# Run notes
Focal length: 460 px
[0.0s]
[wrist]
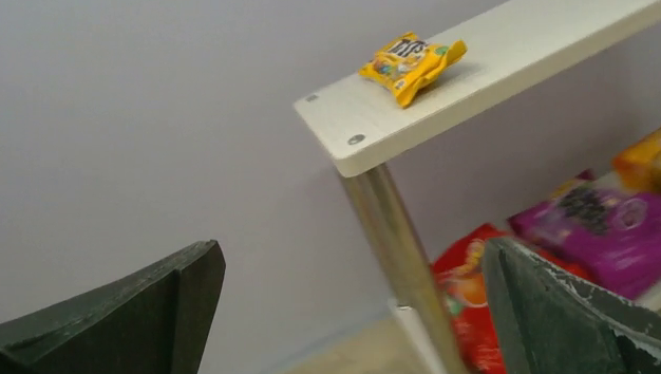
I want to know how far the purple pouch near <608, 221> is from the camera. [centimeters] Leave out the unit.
45.3

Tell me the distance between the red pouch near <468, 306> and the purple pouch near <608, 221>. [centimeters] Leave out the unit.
18.4

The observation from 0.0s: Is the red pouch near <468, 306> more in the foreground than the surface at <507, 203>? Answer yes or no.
yes

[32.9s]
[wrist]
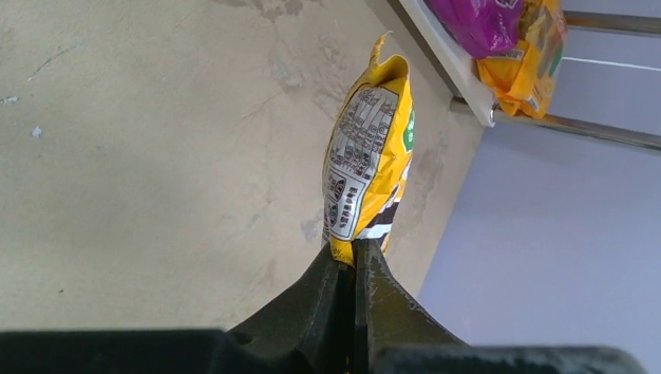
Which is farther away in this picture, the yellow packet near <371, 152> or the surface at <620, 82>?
surface at <620, 82>

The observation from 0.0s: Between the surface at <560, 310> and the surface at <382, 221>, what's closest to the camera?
surface at <560, 310>

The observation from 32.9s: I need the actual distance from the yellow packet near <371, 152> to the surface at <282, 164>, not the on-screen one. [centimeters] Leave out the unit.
31.7

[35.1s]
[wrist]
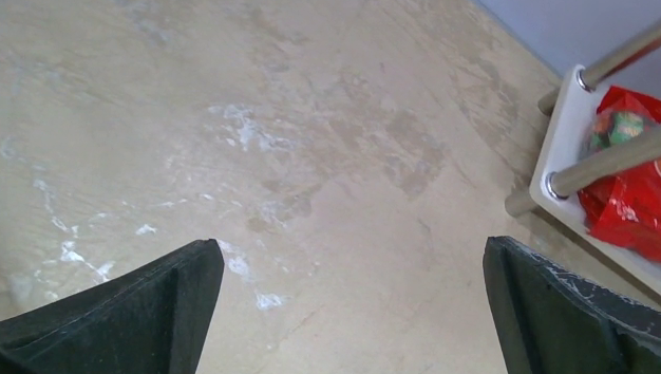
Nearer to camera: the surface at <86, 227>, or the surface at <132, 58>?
surface at <86, 227>

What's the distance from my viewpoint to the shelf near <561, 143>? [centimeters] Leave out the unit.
43.8

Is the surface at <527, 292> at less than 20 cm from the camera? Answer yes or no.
yes

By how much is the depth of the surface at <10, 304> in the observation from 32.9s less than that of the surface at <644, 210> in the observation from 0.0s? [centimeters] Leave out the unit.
15.6

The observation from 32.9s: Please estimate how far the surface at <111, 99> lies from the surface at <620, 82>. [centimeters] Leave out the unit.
79.5

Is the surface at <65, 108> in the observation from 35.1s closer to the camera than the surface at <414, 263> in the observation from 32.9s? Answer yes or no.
yes

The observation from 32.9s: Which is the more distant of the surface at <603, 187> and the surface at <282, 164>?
surface at <603, 187>

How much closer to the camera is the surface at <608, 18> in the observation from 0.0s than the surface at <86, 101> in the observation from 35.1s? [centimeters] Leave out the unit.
6.6

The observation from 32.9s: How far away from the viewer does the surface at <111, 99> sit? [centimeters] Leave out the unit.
29.5

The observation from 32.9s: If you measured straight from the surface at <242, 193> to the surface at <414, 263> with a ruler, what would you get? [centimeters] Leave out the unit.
39.6

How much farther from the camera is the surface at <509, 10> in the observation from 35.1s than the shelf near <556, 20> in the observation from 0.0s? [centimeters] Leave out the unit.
22.7

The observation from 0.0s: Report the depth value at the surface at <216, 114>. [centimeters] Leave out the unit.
55.6

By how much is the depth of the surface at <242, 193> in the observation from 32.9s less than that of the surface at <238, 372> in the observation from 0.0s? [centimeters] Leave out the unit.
27.9

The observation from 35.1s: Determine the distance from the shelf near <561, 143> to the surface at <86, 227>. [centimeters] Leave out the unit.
42.5

